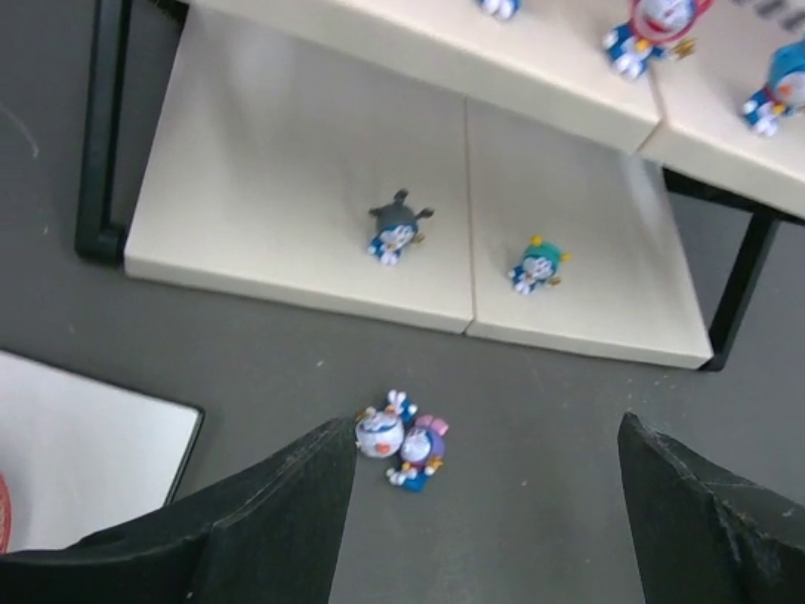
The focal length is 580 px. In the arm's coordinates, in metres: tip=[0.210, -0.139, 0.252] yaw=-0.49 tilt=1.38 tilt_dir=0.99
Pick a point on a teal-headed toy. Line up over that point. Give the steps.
Teal-headed toy: pixel (537, 270)
Spot straight below the gripper: (310, 558)
Error right in the image ≈ 0.128 m
Error up in the image ≈ 0.210 m
Image right, in the arm's axes = (cos(yaw), sin(yaw)) = (cos(-0.49), sin(-0.49)) = (0.882, -0.471)
Image up, in the arm's axes = (-sin(yaw), cos(yaw)) = (0.471, 0.882)
Move = error right × image right + error up × image up = 0.128 × (0.882, -0.471) + 0.210 × (0.471, 0.882) = (0.212, 0.125) m
Target = tip + move = (0.210, -0.139) + (0.212, 0.125) = (0.422, -0.014) m
Distance to move = √(0.212² + 0.125²) = 0.246 m
Lined up to begin with (within 0.02 m)? 0.246 ≥ 0.02, so no
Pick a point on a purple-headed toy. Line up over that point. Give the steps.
Purple-headed toy: pixel (422, 450)
Spot straight below the gripper: (310, 558)
Error right in the image ≈ 0.057 m
Error up in the image ≈ 0.068 m
Image right, in the arm's axes = (cos(yaw), sin(yaw)) = (cos(-0.49), sin(-0.49)) = (0.882, -0.471)
Image up, in the arm's axes = (-sin(yaw), cos(yaw)) = (0.471, 0.882)
Move = error right × image right + error up × image up = 0.057 × (0.882, -0.471) + 0.068 × (0.471, 0.882) = (0.082, 0.033) m
Target = tip + move = (0.210, -0.139) + (0.082, 0.033) = (0.292, -0.106) m
Distance to move = √(0.082² + 0.033²) = 0.088 m
Lined up to begin with (within 0.02 m)? 0.088 ≥ 0.02, so no
